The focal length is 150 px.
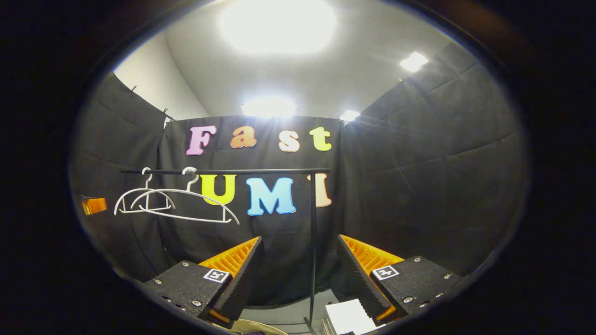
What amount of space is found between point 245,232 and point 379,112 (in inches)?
53.36

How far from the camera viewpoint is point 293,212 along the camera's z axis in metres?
1.10

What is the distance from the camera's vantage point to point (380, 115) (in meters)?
0.85

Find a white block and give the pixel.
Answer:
(347, 316)

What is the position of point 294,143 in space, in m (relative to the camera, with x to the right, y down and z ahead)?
(-0.033, -0.284, 1.328)

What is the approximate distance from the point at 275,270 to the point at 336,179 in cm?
99.1

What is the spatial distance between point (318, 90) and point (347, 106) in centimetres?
95.4

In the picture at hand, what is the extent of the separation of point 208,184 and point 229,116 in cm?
77.7

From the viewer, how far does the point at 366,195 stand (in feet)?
3.30

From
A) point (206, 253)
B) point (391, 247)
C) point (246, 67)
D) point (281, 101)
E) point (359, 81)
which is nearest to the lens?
point (391, 247)

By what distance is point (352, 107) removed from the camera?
10.388ft

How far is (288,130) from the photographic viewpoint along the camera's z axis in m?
1.37

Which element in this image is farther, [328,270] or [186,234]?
[328,270]

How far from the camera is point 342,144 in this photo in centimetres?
137.9

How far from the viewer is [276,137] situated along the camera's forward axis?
131.3 centimetres

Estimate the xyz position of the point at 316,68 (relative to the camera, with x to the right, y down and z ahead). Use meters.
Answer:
(0.296, -1.900, 1.885)

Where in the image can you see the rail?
(224, 171)

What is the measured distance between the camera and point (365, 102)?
288.6 centimetres
